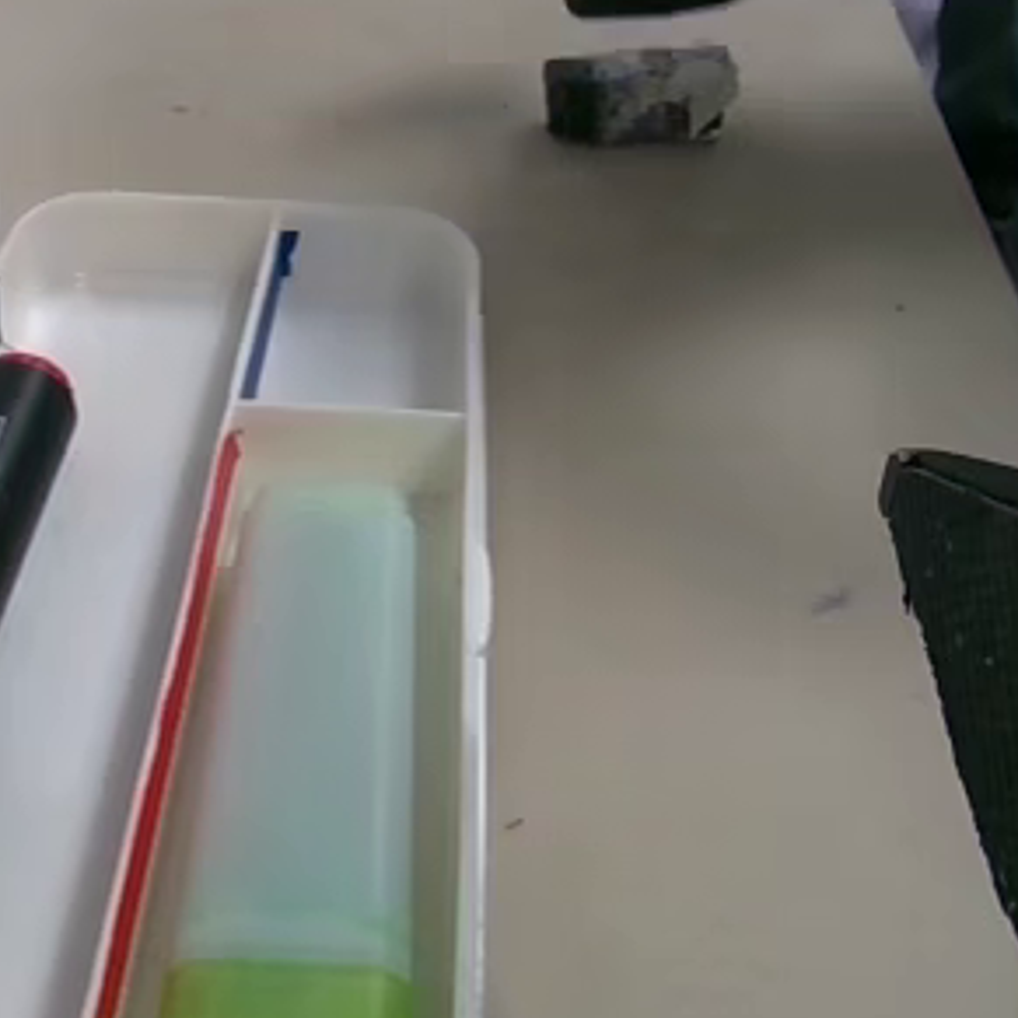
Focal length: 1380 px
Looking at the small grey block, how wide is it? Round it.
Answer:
Something like 2 centimeters.
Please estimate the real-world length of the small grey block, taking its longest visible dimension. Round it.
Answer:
Looks like 4 centimeters.
